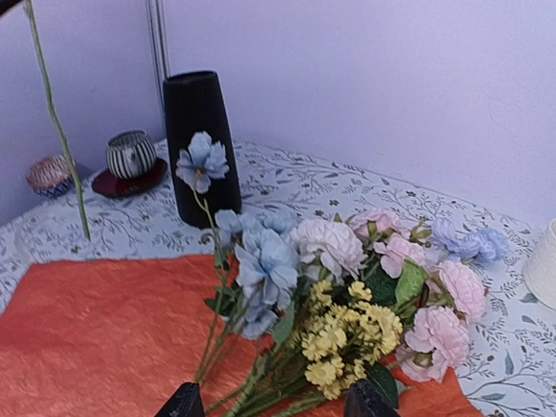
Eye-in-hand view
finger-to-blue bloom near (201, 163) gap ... 322 mm.
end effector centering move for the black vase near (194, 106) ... Left by 91 mm; up by 64 mm.
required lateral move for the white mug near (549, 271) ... Right.
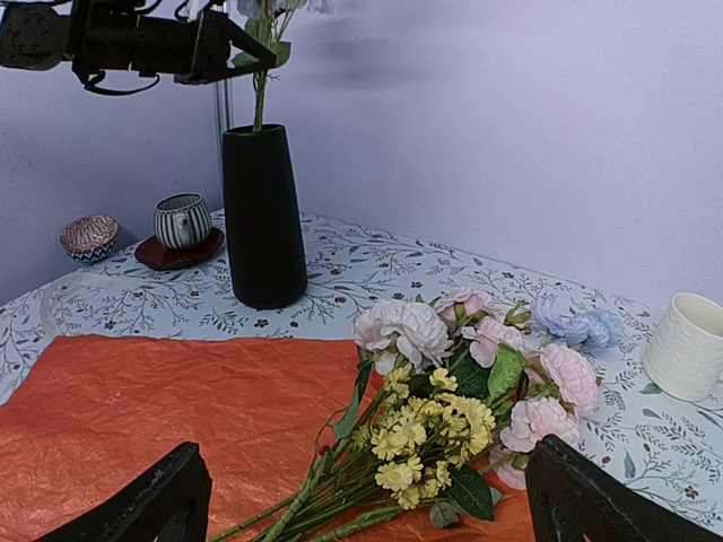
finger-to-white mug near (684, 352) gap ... 379 mm.
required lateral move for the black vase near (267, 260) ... Left.
